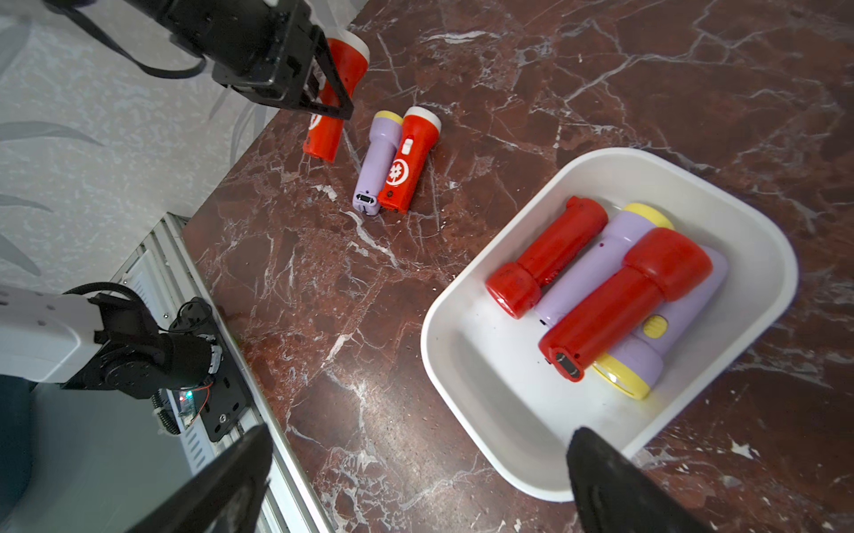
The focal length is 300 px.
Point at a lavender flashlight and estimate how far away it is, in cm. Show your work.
Location: (379, 157)
Opposite edges: (365, 213), (391, 112)
Apparent size = sqrt((391 - 365)**2 + (213 - 112)**2) = 104 px
Real size ~ 12.4 cm
Distance = focal length * real size / apparent size = 300 * 12.4 / 104 = 35.8 cm
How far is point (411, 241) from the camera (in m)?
0.37
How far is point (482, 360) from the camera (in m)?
0.30
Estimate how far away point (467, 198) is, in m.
0.36
